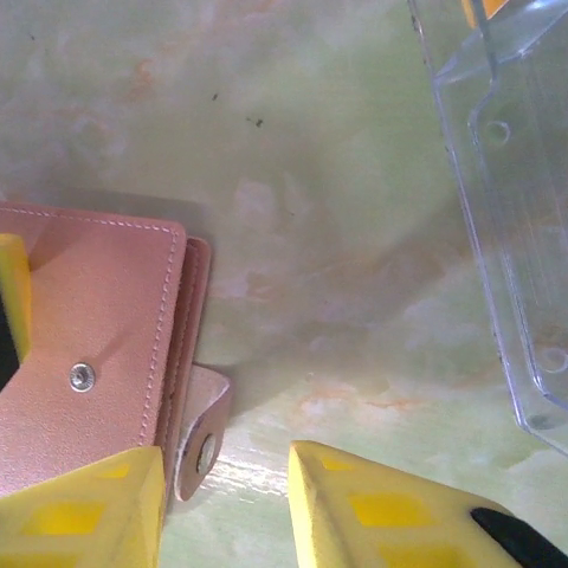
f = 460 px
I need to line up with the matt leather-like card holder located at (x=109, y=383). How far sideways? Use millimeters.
left 35
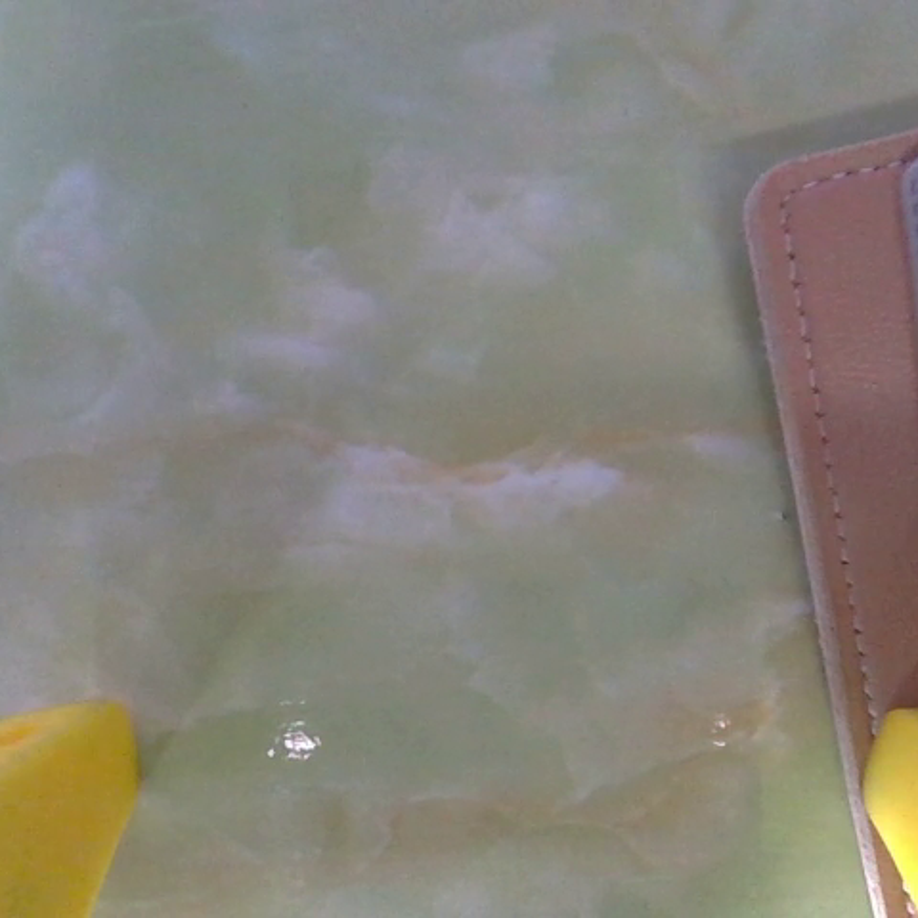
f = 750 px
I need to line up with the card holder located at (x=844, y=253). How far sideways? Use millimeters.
right 37
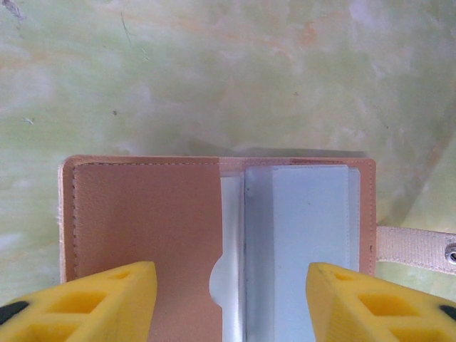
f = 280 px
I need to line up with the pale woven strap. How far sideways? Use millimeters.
right 106
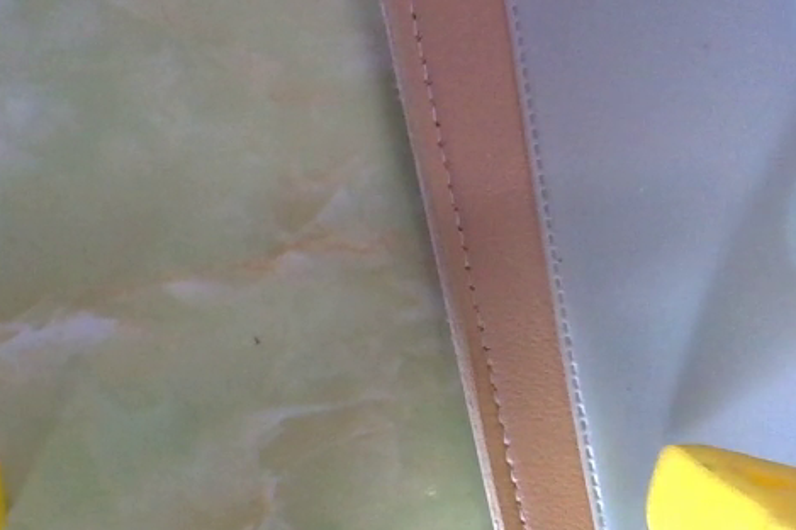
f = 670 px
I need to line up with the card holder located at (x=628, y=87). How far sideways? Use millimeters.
right 44
